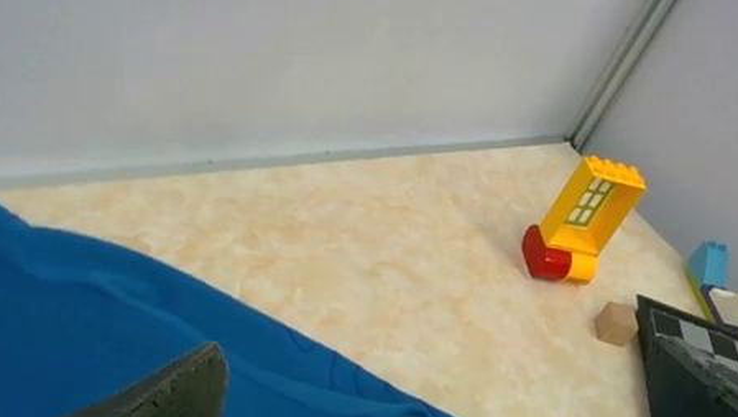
Q: What's the distance to point <288, 274> from the camera position? Report lengths in millimeters. Digits only.
A: 634
Q: Range to point <354, 327>? Report lengths in millimeters. Digits only.
A: 610
Q: does point <5, 151> sit further than 300 millimetres away from the lens
True or false?
A: True.
Q: Estimate how far from the lens point <142, 160> is. Report lengths in millimeters. Digits only.
A: 680
